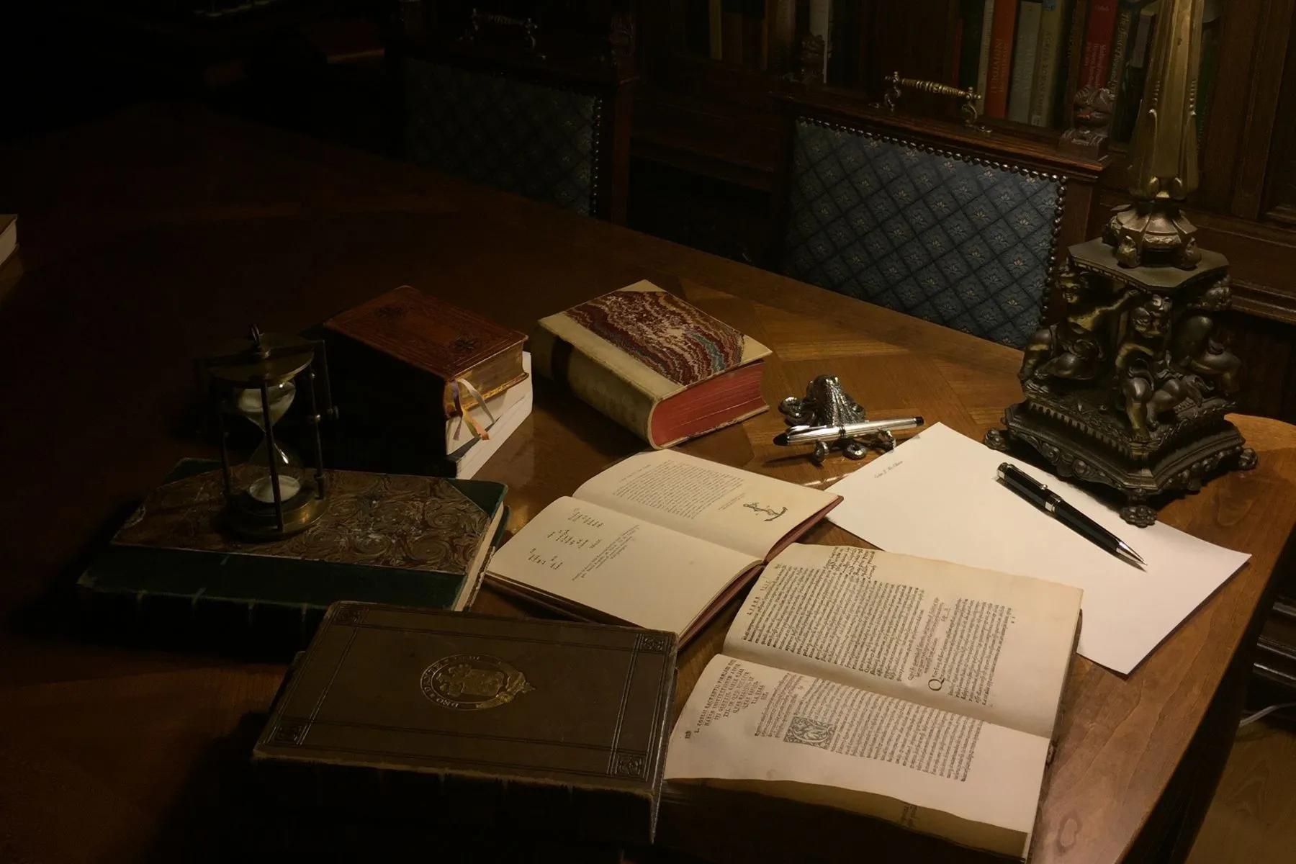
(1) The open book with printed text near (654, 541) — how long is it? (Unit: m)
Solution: Best guess, 0.286 meters.
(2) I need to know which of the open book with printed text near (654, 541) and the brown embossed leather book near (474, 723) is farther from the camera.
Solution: The open book with printed text is the more distant one.
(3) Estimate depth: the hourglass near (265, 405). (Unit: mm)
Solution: The hourglass near (265, 405) sits about 1468 millimeters away.
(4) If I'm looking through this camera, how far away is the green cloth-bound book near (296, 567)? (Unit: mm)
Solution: Around 1487 millimeters.
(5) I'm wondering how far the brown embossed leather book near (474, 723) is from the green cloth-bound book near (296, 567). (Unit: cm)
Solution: approx 24.2 centimeters
